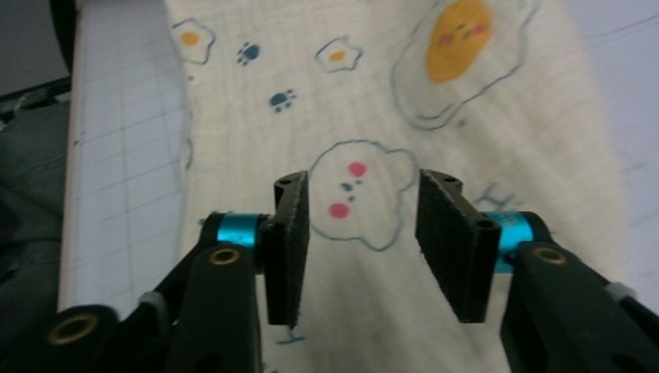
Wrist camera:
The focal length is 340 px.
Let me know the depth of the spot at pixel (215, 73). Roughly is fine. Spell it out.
Eight inches
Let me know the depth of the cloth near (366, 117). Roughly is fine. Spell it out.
Seven inches
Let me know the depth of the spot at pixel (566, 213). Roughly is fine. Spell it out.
Five inches
